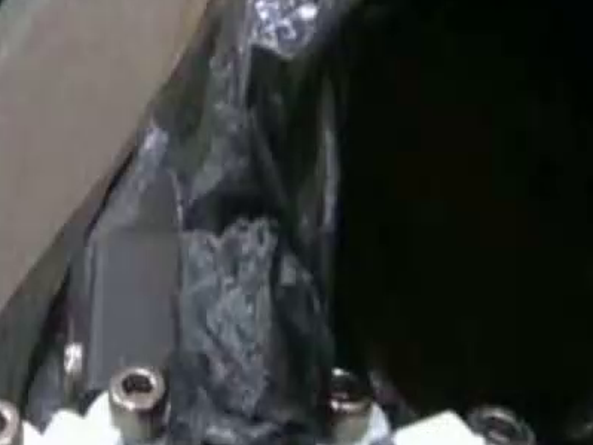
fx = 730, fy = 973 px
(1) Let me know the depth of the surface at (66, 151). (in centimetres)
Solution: 61.1 cm
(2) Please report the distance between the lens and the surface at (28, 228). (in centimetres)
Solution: 57.3 cm
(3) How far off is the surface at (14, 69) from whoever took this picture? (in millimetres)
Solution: 541 mm
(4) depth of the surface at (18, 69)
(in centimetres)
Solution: 54.4 cm
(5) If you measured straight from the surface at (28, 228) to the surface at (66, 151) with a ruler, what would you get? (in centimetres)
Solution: 6.7 cm
